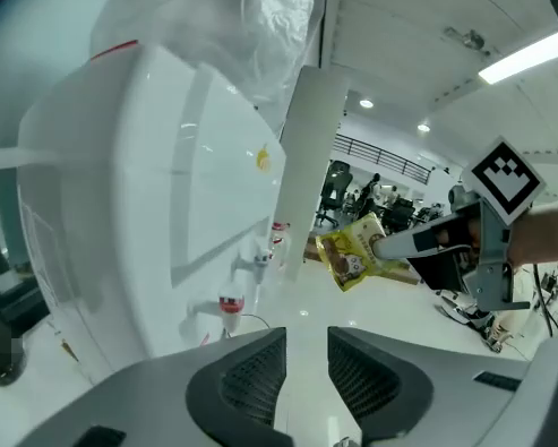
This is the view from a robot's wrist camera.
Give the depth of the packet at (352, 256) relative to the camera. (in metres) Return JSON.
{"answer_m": 0.205}

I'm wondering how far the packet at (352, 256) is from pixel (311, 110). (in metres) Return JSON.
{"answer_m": 1.536}

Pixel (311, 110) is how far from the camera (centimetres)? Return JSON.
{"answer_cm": 134.1}

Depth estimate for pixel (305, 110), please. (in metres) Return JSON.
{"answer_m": 1.350}

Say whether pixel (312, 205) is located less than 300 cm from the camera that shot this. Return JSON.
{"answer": true}

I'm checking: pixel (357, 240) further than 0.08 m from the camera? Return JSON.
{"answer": true}

